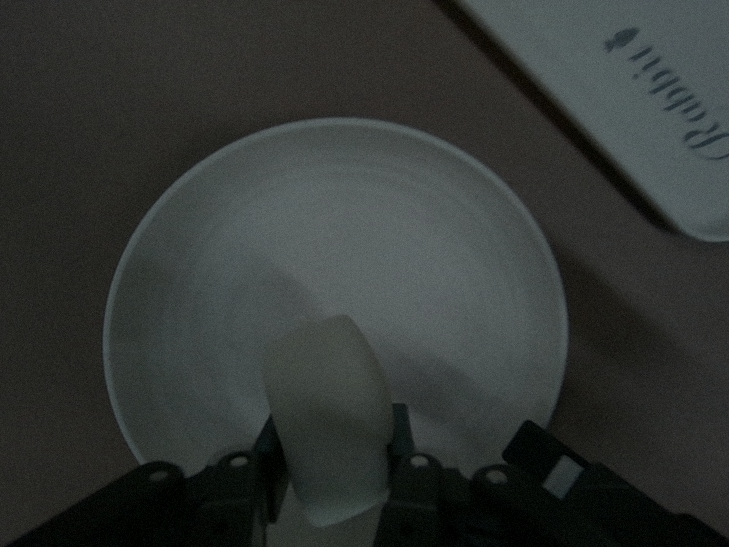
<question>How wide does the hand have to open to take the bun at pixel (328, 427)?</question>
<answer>3.5 centimeters</answer>
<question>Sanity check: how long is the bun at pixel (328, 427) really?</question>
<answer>6.0 centimeters</answer>
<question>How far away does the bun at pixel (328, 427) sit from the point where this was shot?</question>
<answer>13.0 centimeters</answer>
